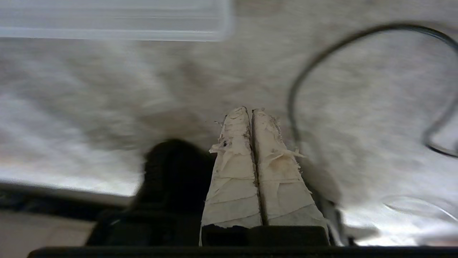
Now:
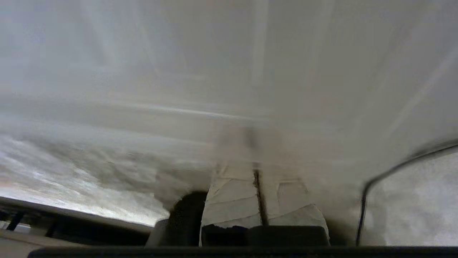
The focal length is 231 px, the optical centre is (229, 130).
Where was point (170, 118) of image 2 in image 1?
[127, 53]
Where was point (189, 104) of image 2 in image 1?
[136, 39]
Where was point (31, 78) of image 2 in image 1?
[24, 29]
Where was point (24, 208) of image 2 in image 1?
[24, 194]
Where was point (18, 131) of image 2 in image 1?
[16, 88]
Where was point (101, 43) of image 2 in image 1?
out of view
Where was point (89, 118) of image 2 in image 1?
[70, 63]
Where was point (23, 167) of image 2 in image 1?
[21, 134]
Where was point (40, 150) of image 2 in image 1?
[35, 108]
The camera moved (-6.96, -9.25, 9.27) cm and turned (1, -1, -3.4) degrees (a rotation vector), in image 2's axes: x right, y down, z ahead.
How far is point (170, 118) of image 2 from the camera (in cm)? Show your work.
Same point in image 1: (127, 53)
Lens distortion: small
Without the rotation = (127, 53) rotated by (-1, 1, 3.4) degrees = (137, 52)
Shift in y = 52 - 118 = -66 px
Pixels from centre = 52 - 130 = -78 px
Depth = (focal length * move down - pixels from centre * move ahead) / shift = (231 * (-9.25) - (-78) * 9.27) / (-66) = (-2136.75 - (-723.06)) / (-66) = -1413.69 / (-66) = 21.4 cm
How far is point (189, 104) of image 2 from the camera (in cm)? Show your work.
Same point in image 1: (136, 39)
Lens distortion: small
Without the rotation = (136, 39) rotated by (-1, 1, 3.4) degrees = (147, 39)
Shift in y = 39 - 104 = -65 px
Pixels from centre = 39 - 130 = -91 px
Depth = (focal length * move down - pixels from centre * move ahead) / shift = (231 * (-9.25) - (-91) * 9.27) / (-65) = (-2136.75 - (-843.57)) / (-65) = -1293.18 / (-65) = 19.9 cm
